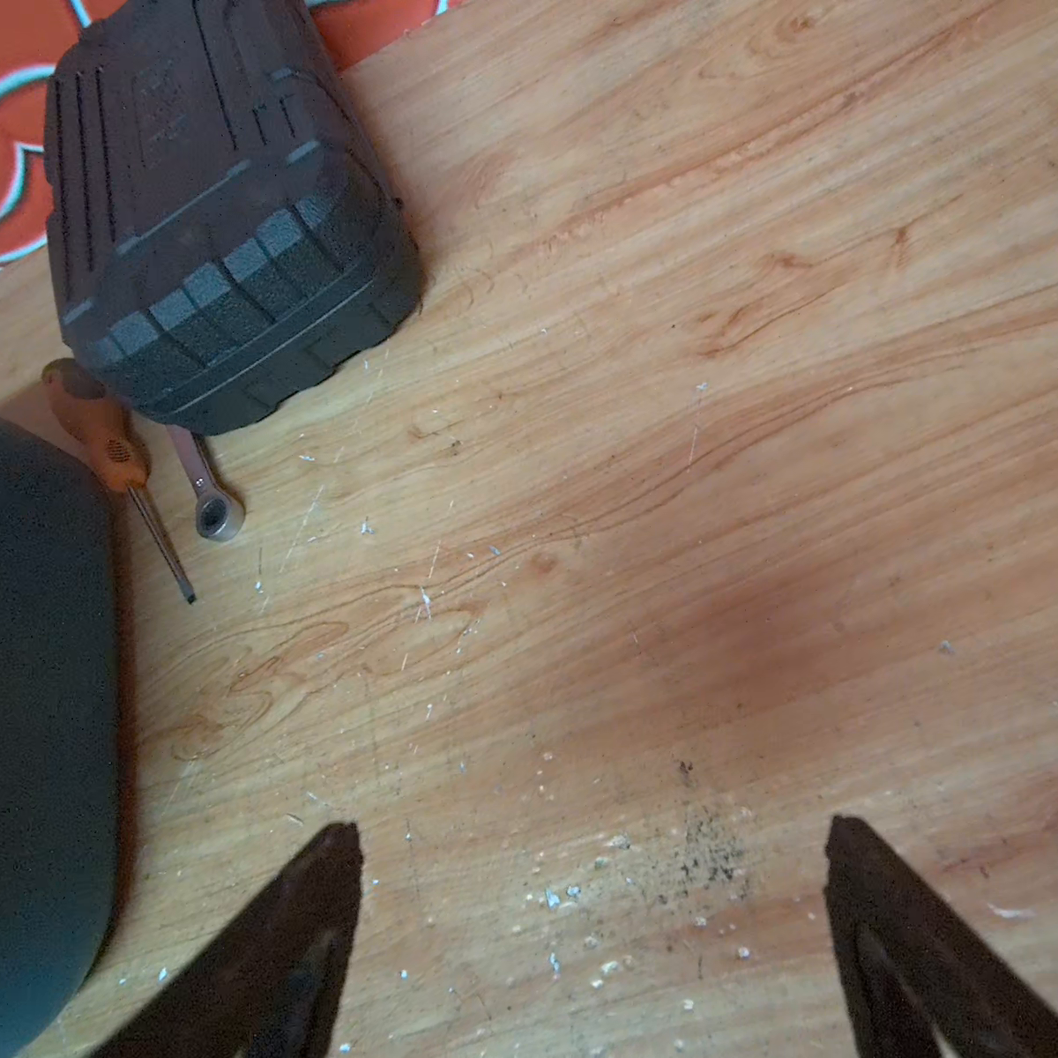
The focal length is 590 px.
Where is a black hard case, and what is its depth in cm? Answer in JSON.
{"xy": [206, 202], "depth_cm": 22.9}
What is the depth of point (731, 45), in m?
0.275
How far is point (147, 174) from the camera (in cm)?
24.9
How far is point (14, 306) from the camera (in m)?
0.378
